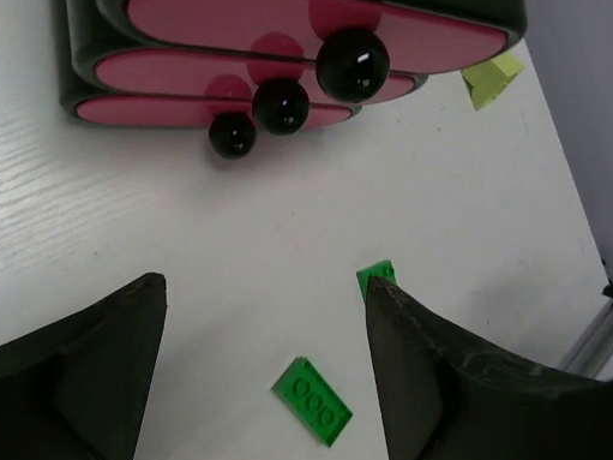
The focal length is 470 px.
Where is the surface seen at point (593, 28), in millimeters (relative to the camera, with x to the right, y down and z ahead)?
(324, -228, 548)

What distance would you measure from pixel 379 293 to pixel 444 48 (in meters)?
0.144

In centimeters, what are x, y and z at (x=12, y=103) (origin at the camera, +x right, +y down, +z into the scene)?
(-16.7, -7.2, 25.6)

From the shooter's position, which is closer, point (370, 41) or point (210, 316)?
point (370, 41)

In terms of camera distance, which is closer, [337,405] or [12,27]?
[12,27]

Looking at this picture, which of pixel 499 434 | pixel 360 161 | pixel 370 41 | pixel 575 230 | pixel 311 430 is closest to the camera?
pixel 499 434

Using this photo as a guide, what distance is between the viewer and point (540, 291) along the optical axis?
526 mm

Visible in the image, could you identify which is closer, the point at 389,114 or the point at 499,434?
the point at 499,434

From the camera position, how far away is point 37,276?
0.846 feet

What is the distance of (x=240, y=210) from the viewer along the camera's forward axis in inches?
13.09

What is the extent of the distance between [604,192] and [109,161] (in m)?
0.609

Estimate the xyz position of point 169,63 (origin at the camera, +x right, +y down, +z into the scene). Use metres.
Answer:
(-0.059, -0.072, 0.199)

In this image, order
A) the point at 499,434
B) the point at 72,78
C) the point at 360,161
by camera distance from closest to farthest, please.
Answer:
1. the point at 499,434
2. the point at 72,78
3. the point at 360,161

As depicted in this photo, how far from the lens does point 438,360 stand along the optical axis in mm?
82

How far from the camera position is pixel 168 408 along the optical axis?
294 mm

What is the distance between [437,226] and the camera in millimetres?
443

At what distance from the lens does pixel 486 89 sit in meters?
0.470

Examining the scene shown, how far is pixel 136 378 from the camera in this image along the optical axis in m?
0.120

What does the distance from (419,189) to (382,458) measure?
0.762 ft

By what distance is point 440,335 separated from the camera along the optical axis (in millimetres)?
95

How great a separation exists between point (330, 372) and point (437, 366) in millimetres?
297

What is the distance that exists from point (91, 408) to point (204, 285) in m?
0.222

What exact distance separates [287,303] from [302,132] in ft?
0.431
